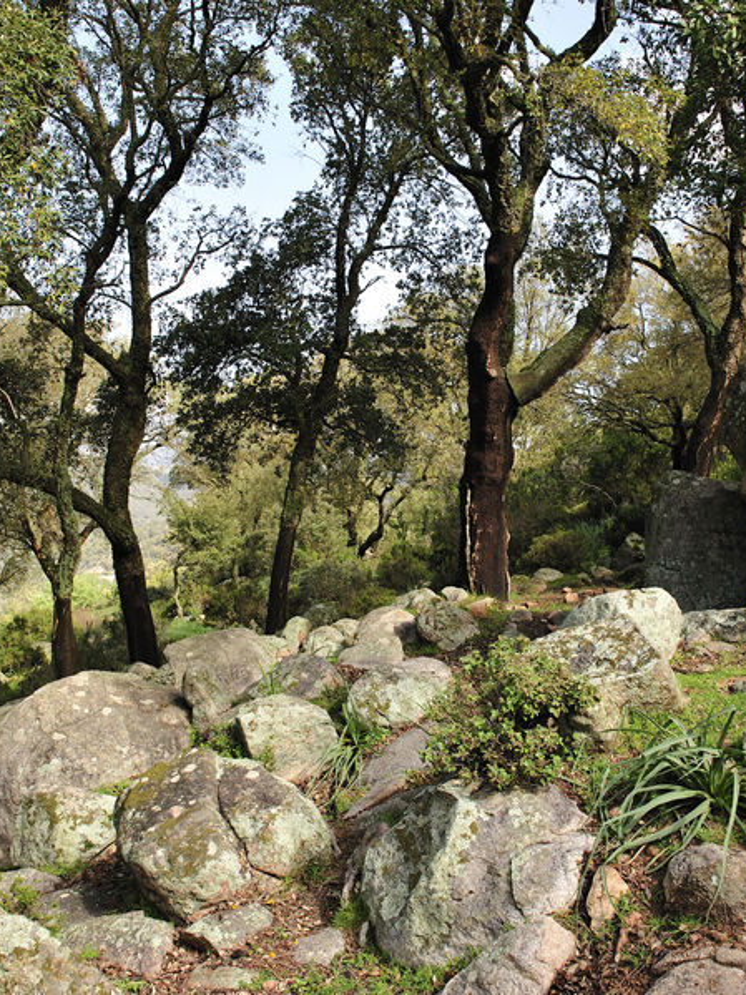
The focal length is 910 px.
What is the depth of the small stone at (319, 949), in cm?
611.3
